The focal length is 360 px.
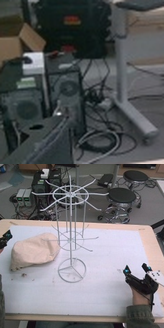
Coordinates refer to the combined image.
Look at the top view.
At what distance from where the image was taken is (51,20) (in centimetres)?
279.8

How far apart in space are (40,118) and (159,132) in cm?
61.8

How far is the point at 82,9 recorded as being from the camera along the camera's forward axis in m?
2.75

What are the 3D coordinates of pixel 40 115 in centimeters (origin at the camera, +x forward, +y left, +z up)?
(152.8, 16.1, -14.0)

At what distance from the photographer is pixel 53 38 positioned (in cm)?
284.6

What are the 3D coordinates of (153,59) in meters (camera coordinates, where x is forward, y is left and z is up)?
(2.709, -0.545, 0.172)

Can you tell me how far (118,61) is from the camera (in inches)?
73.90

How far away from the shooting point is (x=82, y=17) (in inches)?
109.08

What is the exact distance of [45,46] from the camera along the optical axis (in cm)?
287.0

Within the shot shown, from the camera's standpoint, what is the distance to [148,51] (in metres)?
1.94

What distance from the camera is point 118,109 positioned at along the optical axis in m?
2.01

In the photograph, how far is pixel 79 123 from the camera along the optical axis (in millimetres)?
1761

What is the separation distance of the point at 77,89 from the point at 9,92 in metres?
0.35

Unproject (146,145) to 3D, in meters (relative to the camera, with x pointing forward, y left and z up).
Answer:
(1.682, -0.309, -0.302)
